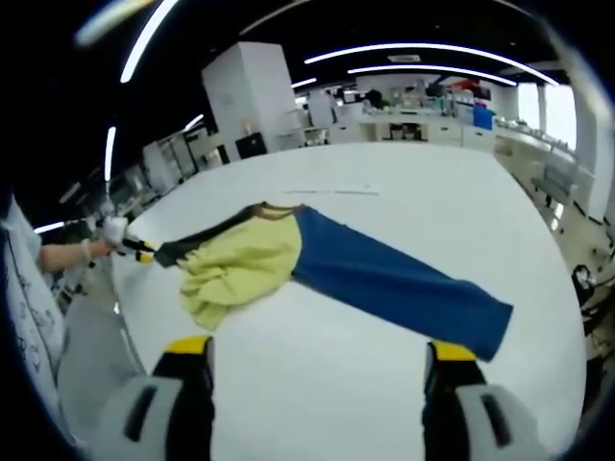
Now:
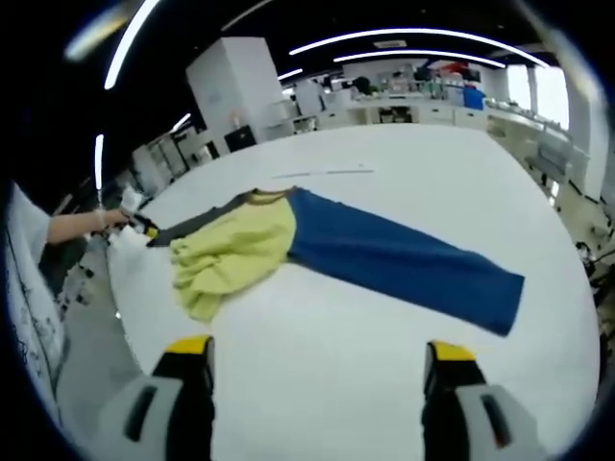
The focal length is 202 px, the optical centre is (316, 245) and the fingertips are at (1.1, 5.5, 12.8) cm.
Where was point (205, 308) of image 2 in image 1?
[210, 317]
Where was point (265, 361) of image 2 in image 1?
[265, 370]
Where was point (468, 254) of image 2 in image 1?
[461, 283]
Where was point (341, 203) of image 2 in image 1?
[346, 225]
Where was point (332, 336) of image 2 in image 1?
[329, 353]
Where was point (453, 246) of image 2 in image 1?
[446, 275]
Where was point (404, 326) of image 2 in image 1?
[397, 348]
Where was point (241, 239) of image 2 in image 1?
[248, 254]
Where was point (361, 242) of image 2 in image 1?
[362, 267]
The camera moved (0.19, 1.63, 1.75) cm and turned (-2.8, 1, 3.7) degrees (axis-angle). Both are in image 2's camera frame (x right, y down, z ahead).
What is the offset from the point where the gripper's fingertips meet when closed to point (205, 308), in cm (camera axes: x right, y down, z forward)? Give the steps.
Match in image 1: (210, 317)
Lens distortion: too large to triangulate
Depth ≈ 25.3 cm
Right of the camera ≈ -16.2 cm
Down from the camera ≈ 9.2 cm
Offset = (right, down, depth) - fingertips = (-16.2, 9.2, 25.3) - (1.1, 5.5, 12.8) = (-17.3, 3.7, 12.5) cm
Is that point where the fingertips would close? no
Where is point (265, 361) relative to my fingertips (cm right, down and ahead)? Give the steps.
Match in image 1: (265, 370)
Lens distortion: too large to triangulate
Depth ≈ 17.9 cm
Right of the camera ≈ -5.2 cm
Down from the camera ≈ 12.0 cm
Offset = (right, down, depth) - fingertips = (-5.2, 12.0, 17.9) - (1.1, 5.5, 12.8) = (-6.3, 6.5, 5.1) cm
Is that point where the fingertips would close? no
